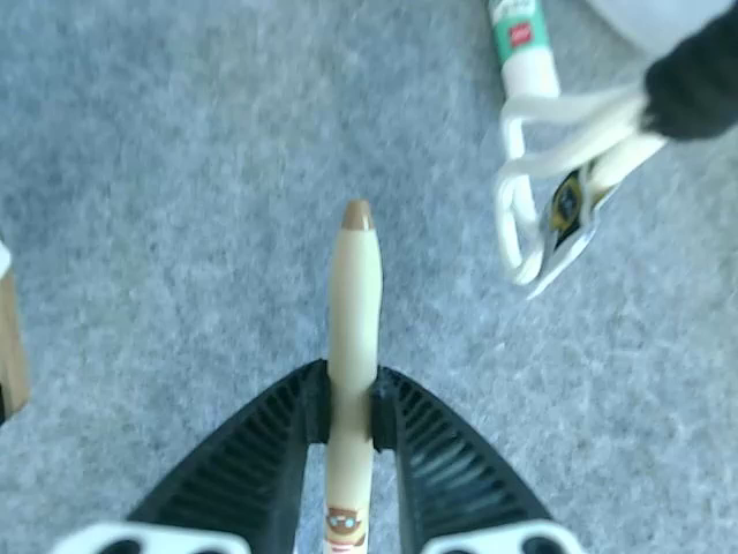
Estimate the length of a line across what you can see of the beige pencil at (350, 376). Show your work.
Real span ≈ 1.0 cm
Endpoints: (329, 376), (374, 377)
Span in pixels = √((374 − 329)² + (377 − 376)²) = 45 px
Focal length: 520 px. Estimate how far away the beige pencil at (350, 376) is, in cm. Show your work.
Distance from the camera = focal length × real span ÷ span in pixels = 520 × 1.0 ÷ 45 = 11.6 cm
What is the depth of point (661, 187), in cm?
24.3
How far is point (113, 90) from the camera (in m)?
0.180
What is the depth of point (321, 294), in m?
0.187
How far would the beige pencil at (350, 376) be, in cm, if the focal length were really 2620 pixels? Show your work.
Distance from the camera = focal length × real span ÷ span in pixels = 2620 × 1.0 ÷ 45 = 58.2 cm
